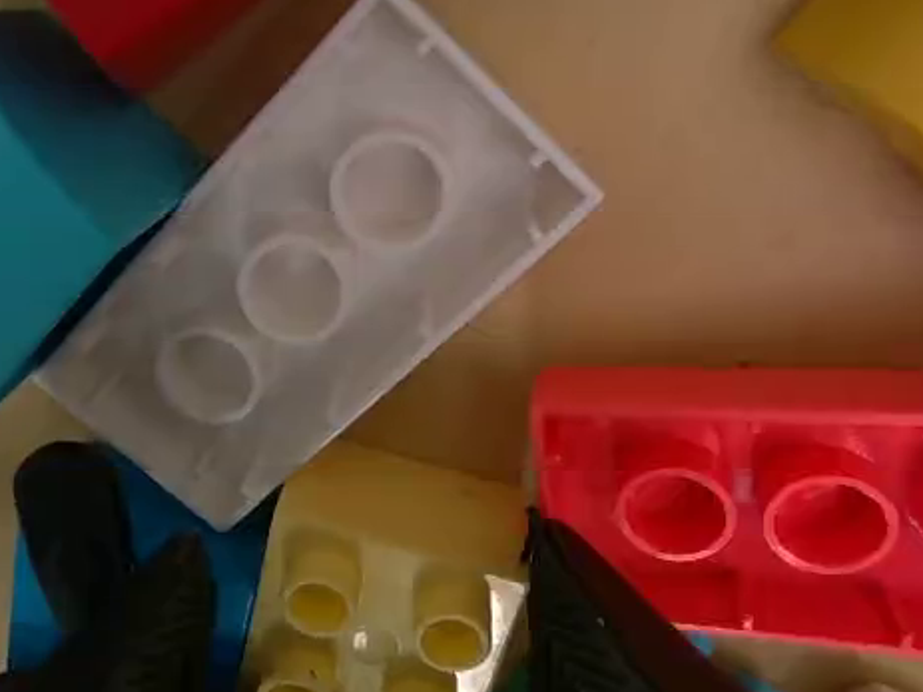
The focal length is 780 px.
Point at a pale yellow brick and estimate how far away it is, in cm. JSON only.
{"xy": [389, 529], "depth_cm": 9.5}
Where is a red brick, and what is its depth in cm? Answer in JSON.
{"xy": [768, 499], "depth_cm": 8.8}
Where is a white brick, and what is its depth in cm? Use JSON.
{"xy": [319, 250], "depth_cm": 8.5}
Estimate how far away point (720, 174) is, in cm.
9.2
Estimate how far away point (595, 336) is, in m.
0.10
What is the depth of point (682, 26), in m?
0.09
